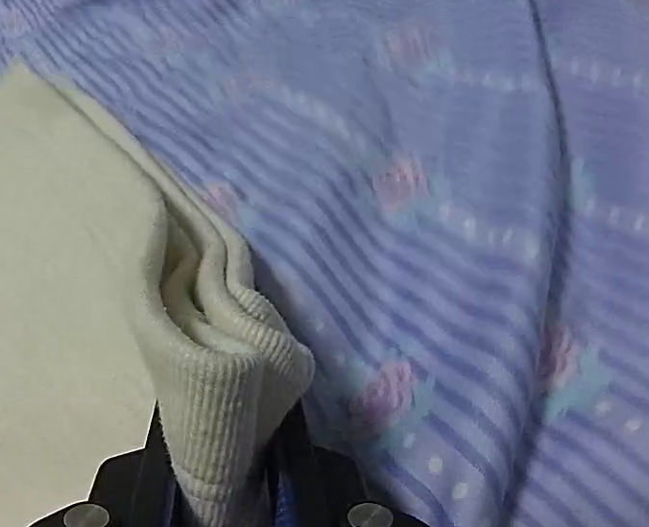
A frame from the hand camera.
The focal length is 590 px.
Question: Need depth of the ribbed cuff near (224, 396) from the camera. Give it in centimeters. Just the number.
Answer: 9.0

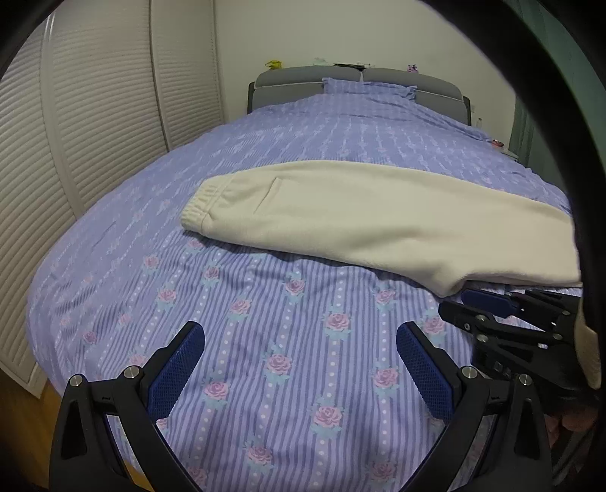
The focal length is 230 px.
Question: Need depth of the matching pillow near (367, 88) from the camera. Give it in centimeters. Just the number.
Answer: 128.7

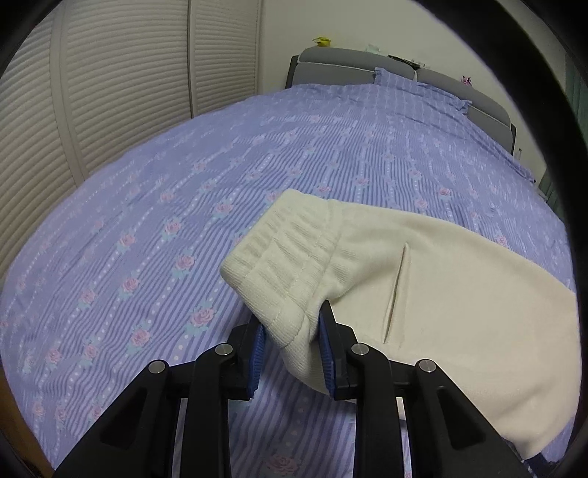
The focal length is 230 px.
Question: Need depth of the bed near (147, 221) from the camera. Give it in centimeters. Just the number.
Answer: 23.1

